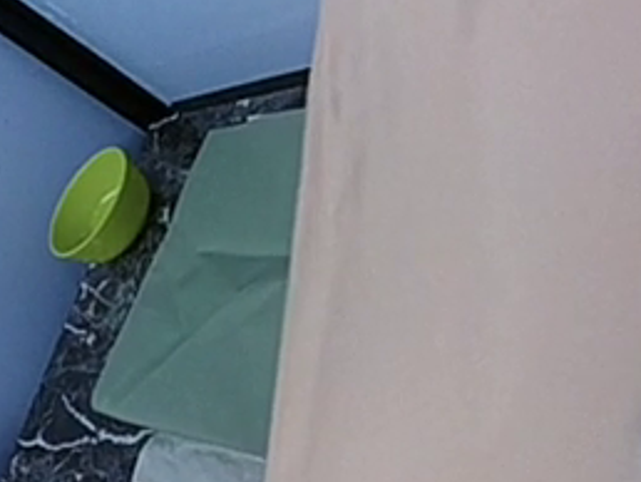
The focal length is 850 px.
Prompt: The point at 140,341 or the point at 36,331, farther from camera?
Response: the point at 36,331

Prompt: What depth does the camera see the point at 155,455 at?
Response: roughly 58.8 cm

Prompt: How far back from the lens is the point at 289,13?
Response: roughly 66.4 cm

